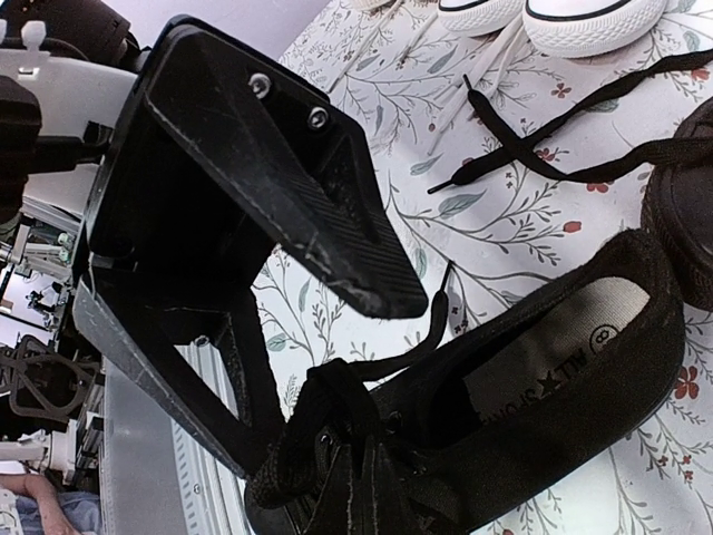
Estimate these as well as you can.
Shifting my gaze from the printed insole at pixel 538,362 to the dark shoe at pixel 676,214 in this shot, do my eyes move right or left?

right

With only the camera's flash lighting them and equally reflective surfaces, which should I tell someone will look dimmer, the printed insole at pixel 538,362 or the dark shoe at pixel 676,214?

the printed insole

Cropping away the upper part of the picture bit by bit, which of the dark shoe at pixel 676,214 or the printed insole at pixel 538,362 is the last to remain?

the printed insole

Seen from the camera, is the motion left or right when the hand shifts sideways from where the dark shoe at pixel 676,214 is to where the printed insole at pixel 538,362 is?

left

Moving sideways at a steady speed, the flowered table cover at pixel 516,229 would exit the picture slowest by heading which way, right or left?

left

